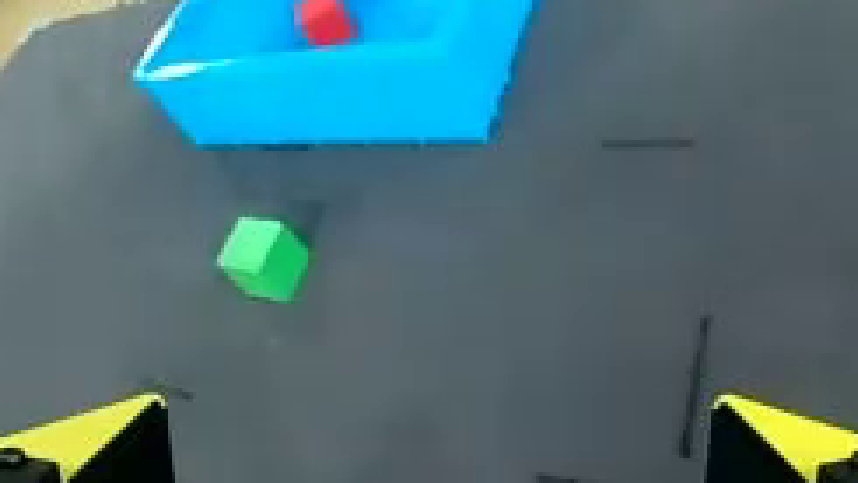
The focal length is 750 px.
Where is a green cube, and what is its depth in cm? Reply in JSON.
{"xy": [260, 260], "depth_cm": 35.2}
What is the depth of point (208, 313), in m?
0.38
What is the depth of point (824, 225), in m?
0.28
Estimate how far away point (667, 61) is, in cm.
37.5
